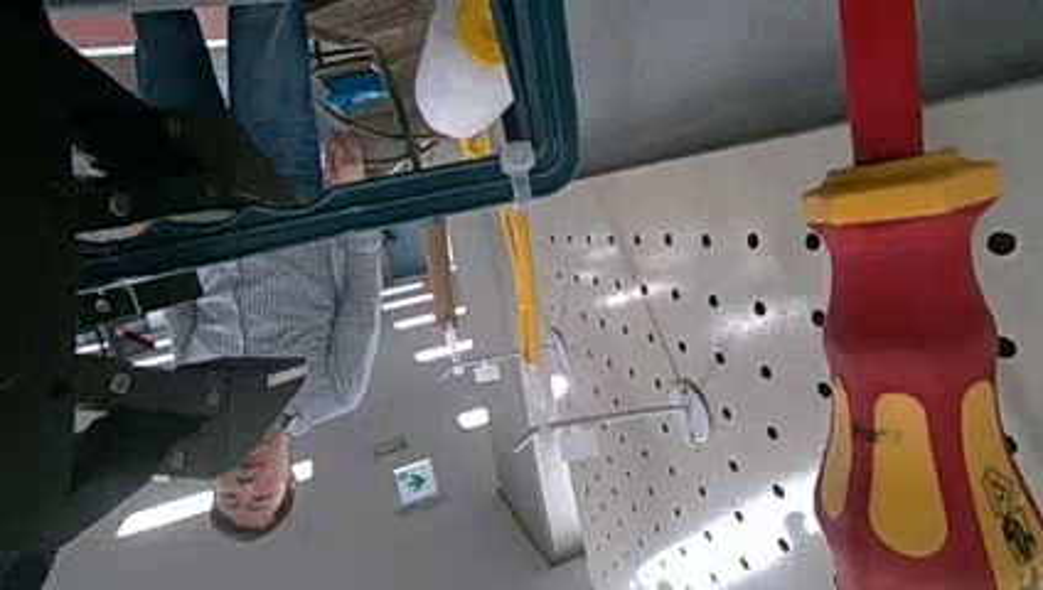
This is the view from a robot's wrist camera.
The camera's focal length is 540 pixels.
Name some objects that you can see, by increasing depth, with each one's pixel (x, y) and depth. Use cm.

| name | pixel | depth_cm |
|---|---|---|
| red and yellow screwdriver | [918, 487] | 8.2 |
| dark green plastic frame | [535, 33] | 13.0 |
| white pegboard | [709, 271] | 25.0 |
| metal pegboard hook | [687, 404] | 29.0 |
| metal pegboard hook | [557, 345] | 45.1 |
| green exit sign | [416, 483] | 324.3 |

